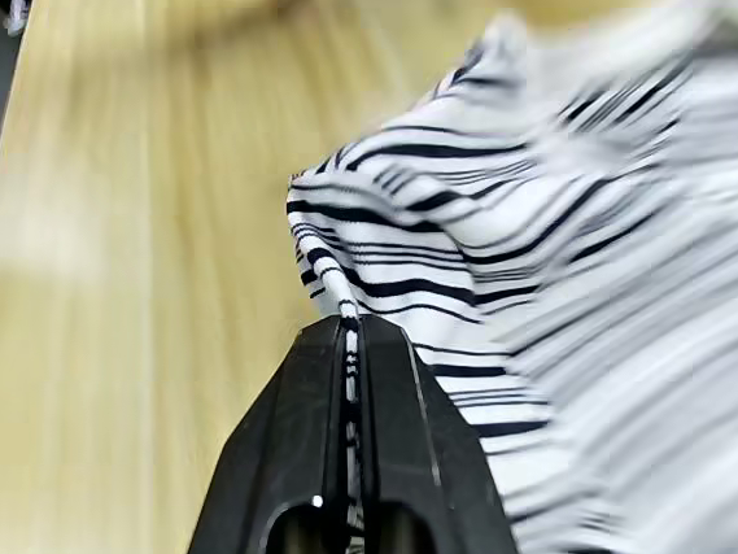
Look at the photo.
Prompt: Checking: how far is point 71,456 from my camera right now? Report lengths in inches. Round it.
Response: 6 inches

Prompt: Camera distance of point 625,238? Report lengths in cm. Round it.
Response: 15 centimetres

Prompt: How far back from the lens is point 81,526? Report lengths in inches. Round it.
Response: 5 inches

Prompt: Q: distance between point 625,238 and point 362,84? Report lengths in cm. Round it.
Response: 16 centimetres

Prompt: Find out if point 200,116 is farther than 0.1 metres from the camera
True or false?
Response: true

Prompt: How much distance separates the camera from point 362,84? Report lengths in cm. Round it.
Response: 23 centimetres

